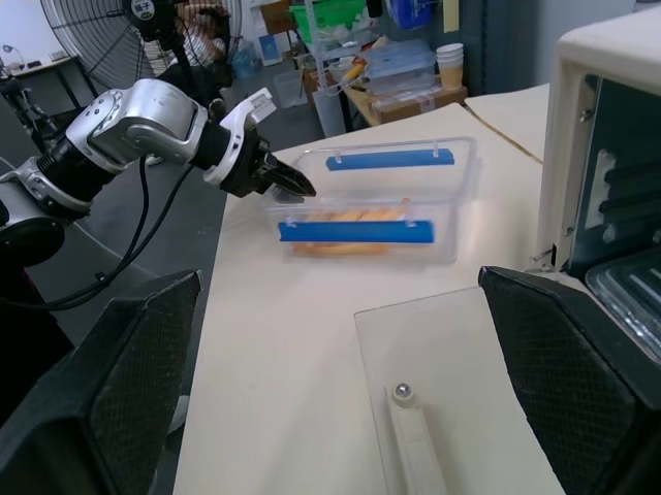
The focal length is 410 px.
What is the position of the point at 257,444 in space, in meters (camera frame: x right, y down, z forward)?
(-0.042, 0.129, 0.263)

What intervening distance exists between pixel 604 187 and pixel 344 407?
0.702 feet

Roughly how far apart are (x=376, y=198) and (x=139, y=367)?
0.433m

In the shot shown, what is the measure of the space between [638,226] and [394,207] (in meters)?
0.171

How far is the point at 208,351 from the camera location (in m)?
0.341

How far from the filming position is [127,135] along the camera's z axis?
353mm

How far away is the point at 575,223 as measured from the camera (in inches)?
10.32

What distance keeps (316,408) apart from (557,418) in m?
0.221

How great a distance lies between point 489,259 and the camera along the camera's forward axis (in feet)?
1.175

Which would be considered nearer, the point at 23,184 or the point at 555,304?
the point at 555,304

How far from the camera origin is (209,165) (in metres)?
0.391

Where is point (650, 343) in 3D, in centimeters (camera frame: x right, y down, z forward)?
(18.5, 5.6, 22.8)

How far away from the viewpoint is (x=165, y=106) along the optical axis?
35.9 centimetres

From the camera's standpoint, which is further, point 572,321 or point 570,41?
point 570,41

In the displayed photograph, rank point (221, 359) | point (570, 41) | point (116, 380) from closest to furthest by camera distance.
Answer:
point (116, 380) → point (570, 41) → point (221, 359)

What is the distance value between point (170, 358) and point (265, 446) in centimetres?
21.0

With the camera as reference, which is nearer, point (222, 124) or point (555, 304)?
point (555, 304)

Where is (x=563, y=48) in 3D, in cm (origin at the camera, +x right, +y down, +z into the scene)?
(12.5, -10.3, 21.2)

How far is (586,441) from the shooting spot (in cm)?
6.5

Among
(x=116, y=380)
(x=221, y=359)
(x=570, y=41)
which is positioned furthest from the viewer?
(x=221, y=359)

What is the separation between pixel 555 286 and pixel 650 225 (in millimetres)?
251

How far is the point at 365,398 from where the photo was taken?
0.270m

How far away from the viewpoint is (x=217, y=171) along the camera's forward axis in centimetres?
39.0
